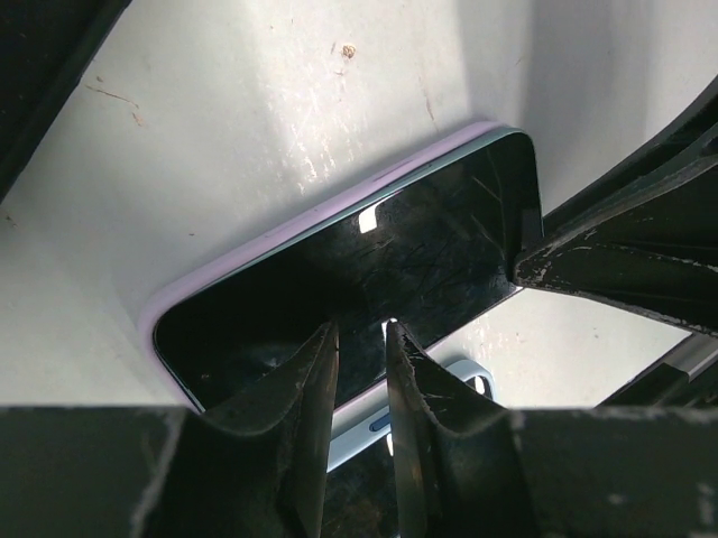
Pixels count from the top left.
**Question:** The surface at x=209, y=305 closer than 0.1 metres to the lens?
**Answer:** no

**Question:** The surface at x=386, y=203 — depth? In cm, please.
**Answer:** 14.7 centimetres

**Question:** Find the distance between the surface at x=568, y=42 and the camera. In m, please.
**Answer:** 0.177 metres

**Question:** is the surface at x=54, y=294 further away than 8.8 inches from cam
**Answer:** no

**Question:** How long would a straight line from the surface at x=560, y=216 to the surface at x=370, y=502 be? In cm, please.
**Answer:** 14.9 centimetres

